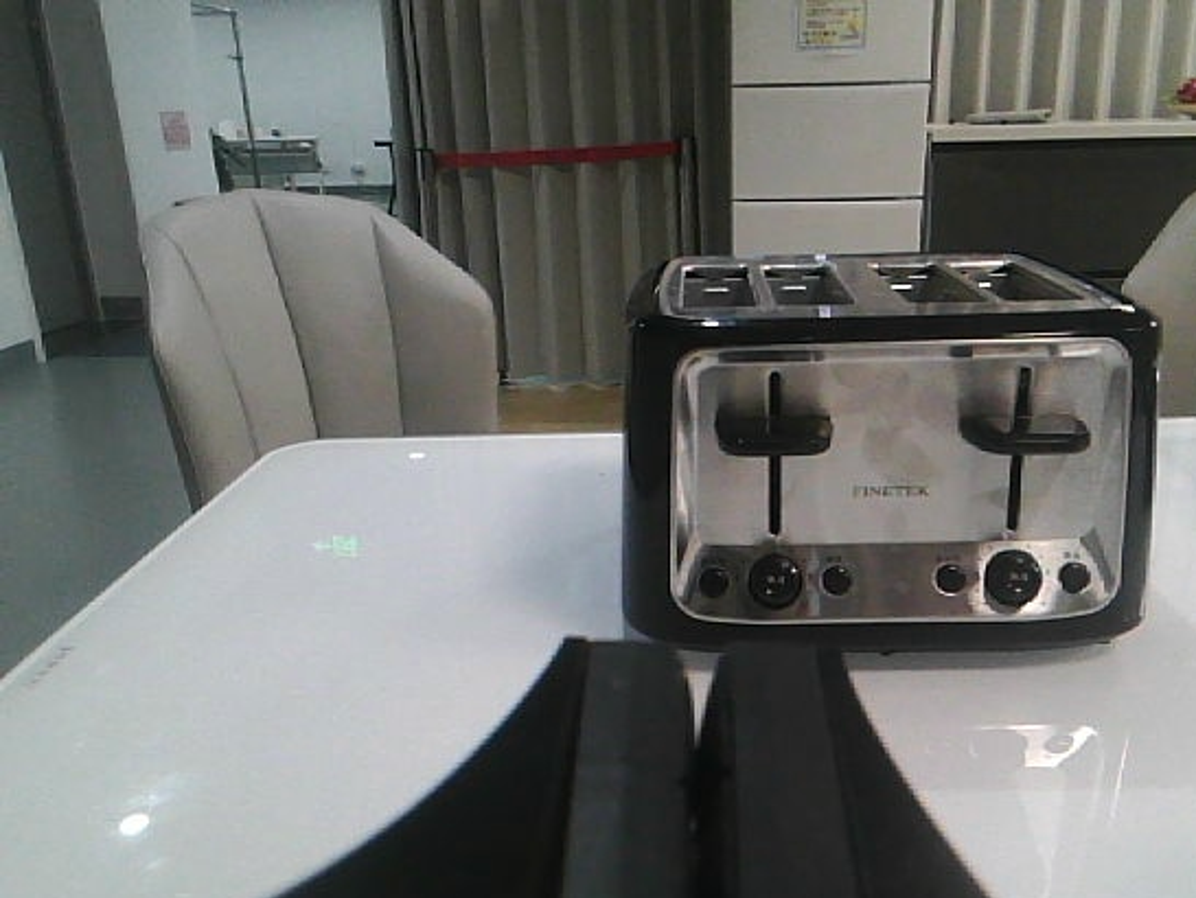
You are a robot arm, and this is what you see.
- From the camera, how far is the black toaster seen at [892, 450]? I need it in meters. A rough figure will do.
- 0.51 m
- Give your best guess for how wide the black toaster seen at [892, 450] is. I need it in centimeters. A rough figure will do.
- 25 cm
